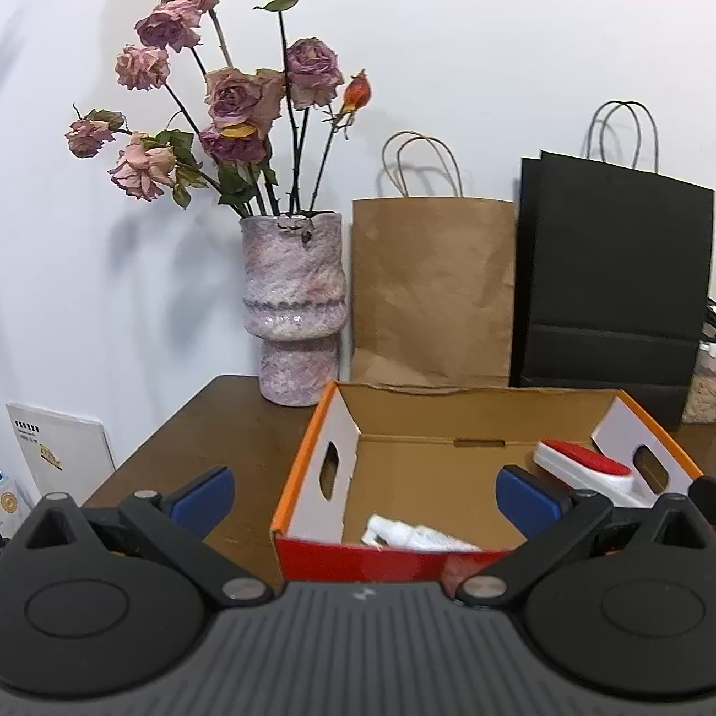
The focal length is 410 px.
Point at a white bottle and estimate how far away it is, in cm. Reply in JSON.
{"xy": [400, 535], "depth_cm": 28.1}
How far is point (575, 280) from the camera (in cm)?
41.3
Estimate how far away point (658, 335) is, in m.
0.409
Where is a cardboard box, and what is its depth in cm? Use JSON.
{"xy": [416, 456], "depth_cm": 41.7}
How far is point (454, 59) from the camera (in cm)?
42.6
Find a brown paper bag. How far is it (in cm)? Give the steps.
Position in the image: (434, 262)
Edge pixels: (352, 257), (514, 260)
Size in the image = √((514 - 352)² + (260 - 257)²) = 162 px
Physical size ≈ 20.3 cm
Distance from the camera = focal length × physical size / size in the image = 410 × 20.3 / 162 = 51.4 cm
